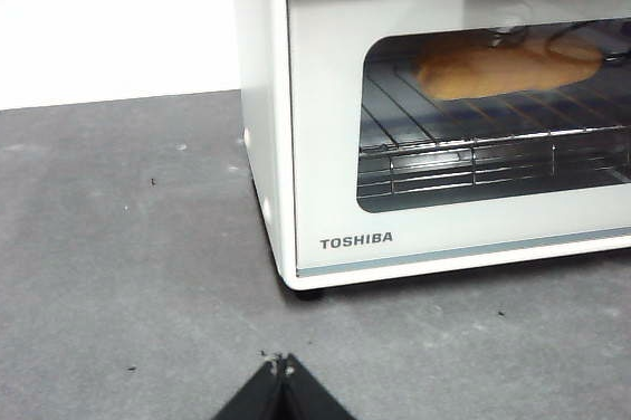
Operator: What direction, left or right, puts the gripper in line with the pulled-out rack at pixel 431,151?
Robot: right
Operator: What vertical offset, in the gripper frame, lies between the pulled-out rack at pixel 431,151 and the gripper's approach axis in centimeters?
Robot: 3.5 centimetres up
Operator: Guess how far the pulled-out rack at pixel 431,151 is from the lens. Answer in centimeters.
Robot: approx. 27.1 centimetres
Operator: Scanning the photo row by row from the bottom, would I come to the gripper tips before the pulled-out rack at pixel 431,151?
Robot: yes
